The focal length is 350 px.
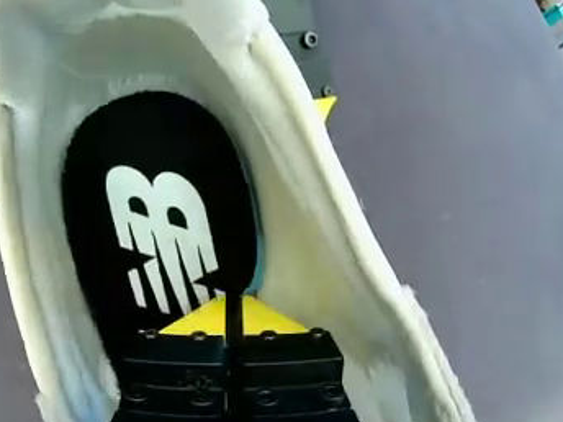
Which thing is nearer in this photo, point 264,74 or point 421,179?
point 264,74

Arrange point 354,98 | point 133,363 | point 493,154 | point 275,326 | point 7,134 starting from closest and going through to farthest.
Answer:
point 7,134 → point 133,363 → point 275,326 → point 354,98 → point 493,154

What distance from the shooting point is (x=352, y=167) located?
16.3 cm

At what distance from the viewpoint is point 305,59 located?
100mm

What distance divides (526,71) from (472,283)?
180mm

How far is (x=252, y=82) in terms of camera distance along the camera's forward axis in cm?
6.2

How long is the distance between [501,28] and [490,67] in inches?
2.20

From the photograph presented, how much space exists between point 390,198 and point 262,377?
0.118 m

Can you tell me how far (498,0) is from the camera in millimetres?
218

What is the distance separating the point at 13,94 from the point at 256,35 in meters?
0.050

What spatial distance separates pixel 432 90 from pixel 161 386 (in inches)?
7.70

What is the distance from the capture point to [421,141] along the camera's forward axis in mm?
176

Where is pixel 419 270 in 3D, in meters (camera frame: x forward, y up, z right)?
(0.172, -0.033, 0.073)

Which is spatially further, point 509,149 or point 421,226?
point 509,149

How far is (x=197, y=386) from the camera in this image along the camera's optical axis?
0.074 meters

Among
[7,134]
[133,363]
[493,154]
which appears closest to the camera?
[7,134]

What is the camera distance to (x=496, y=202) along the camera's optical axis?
19.2 centimetres

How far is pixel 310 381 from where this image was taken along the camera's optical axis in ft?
0.254

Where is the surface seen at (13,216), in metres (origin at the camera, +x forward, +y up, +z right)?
(0.057, -0.003, -0.056)

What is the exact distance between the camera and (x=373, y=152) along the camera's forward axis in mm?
167

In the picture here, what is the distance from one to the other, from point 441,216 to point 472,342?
0.282 feet

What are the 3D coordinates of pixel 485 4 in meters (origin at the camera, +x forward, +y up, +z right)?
(0.211, 0.159, 0.176)

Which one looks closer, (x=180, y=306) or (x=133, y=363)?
(x=133, y=363)
